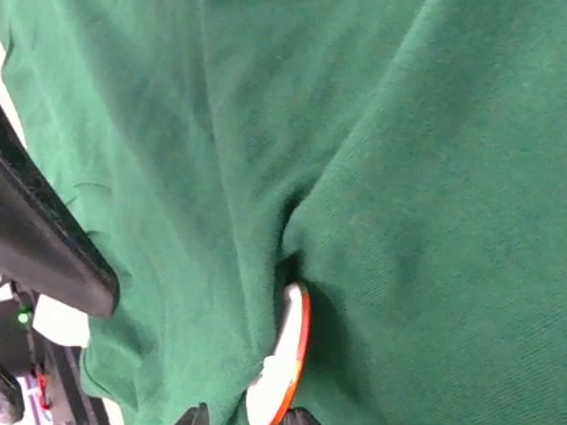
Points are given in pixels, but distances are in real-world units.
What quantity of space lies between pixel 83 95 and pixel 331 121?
0.594ft

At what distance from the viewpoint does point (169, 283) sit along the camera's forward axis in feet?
0.75

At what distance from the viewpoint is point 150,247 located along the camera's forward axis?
242 millimetres

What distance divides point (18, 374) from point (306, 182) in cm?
37.8

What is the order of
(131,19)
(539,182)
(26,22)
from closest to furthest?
1. (539,182)
2. (131,19)
3. (26,22)

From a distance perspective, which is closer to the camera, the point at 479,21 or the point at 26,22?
the point at 479,21

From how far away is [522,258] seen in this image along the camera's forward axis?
107mm

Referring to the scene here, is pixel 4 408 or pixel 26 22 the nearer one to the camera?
pixel 4 408

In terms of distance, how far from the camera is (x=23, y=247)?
5.93 inches

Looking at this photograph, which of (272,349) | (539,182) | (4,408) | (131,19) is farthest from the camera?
(131,19)

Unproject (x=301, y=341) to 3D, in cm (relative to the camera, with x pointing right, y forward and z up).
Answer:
(0.4, 14.3, -3.2)

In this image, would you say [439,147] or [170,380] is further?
[170,380]

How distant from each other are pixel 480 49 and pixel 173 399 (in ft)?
0.57

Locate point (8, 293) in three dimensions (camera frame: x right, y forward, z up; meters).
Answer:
(-0.233, 0.484, -0.069)

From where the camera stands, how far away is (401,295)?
0.424 feet

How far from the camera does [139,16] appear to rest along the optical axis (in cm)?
22.1

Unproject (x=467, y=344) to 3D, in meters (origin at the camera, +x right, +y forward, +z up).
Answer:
(0.037, 0.119, -0.027)

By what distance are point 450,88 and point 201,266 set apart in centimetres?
10.5

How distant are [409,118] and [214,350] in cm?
10.5

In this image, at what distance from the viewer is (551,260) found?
4.03 inches

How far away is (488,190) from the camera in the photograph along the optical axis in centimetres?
11.1

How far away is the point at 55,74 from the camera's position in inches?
12.46

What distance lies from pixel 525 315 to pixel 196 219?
0.12 m
